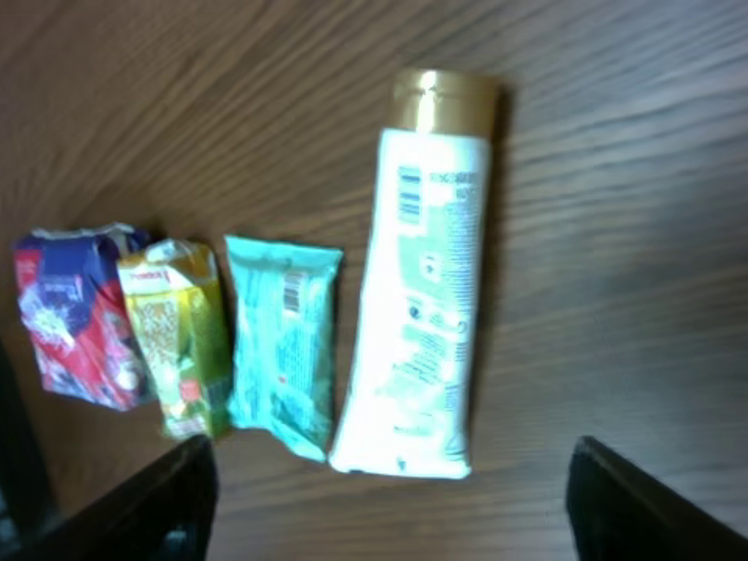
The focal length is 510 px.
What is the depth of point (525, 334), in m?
0.250
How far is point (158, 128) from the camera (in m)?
0.353
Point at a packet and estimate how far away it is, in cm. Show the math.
Pixel: (281, 271)
Edges: (272, 432), (284, 243)
Apparent size = sqrt((284 - 272)**2 + (432 - 243)**2) = 189 px
Real size ~ 12.0 cm
Distance = focal length * real size / apparent size = 510 * 12.0 / 189 = 32.4 cm
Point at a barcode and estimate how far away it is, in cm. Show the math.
Pixel: (410, 178)
Edges: (409, 167), (410, 221)
Apparent size = sqrt((410 - 409)**2 + (221 - 167)**2) = 54 px
Real size ~ 2.3 cm
Distance = focal length * real size / apparent size = 510 * 2.3 / 54 = 21.7 cm
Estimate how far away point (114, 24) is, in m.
0.354
